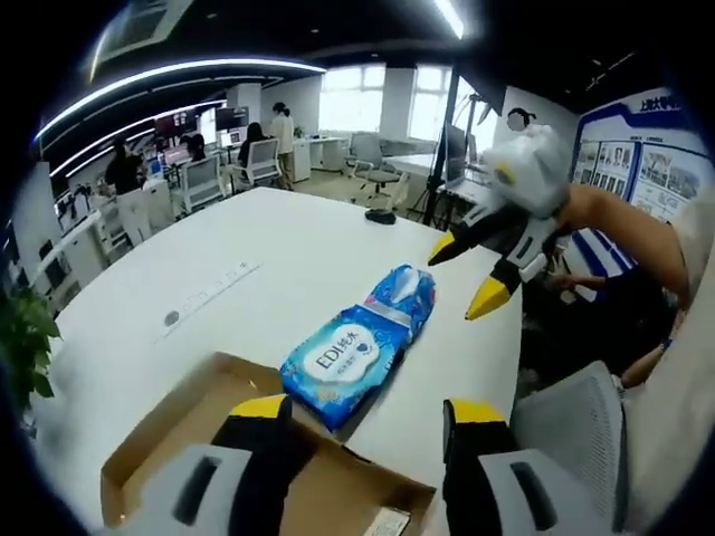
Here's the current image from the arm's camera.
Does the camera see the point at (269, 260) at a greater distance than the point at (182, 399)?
yes
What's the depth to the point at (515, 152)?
15.1 cm
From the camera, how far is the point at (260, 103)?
390.0 cm
